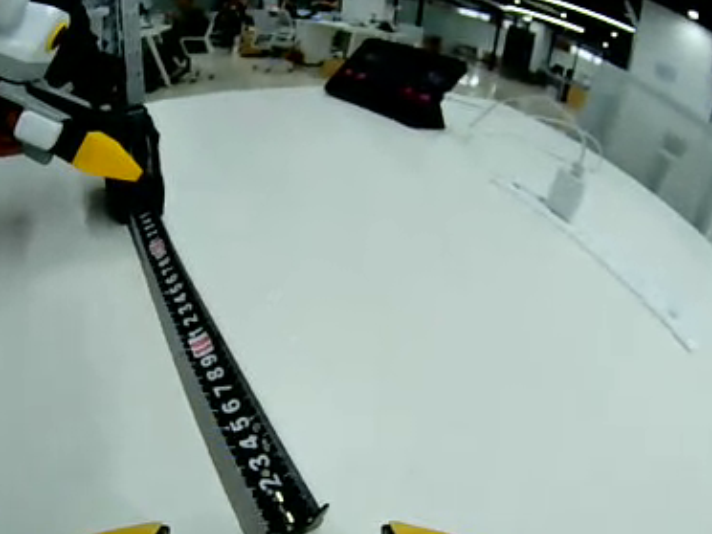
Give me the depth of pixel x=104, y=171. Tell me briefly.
Roughly 243 mm from the viewpoint.
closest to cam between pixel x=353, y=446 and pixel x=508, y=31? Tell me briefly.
Looks like pixel x=353, y=446.
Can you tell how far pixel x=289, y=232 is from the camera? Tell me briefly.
Around 279 mm.
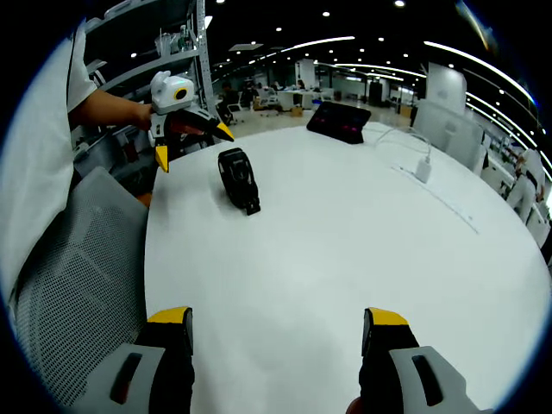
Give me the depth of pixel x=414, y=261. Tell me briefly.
Roughly 186 mm from the viewpoint.
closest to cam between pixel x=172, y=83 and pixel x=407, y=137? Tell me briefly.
Looks like pixel x=172, y=83.
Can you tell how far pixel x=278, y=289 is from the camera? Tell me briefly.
Around 183 mm.
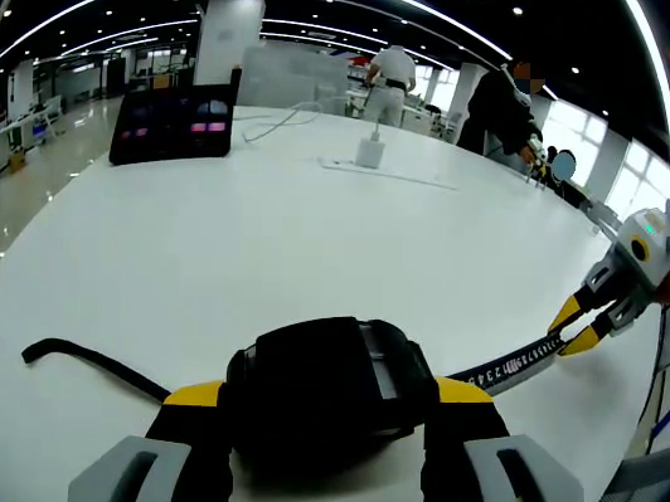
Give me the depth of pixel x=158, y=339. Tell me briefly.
Roughly 144 mm from the viewpoint.
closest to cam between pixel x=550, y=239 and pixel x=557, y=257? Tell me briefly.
Looks like pixel x=557, y=257.
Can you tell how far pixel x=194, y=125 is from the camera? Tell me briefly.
Around 378 mm.
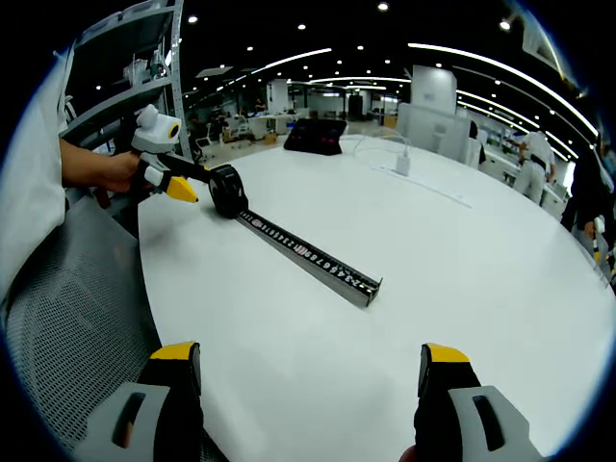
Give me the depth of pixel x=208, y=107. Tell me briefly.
Roughly 4068 mm from the viewpoint.
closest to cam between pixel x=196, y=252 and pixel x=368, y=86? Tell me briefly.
Looks like pixel x=196, y=252.
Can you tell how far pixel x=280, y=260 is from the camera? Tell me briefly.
Around 238 mm.
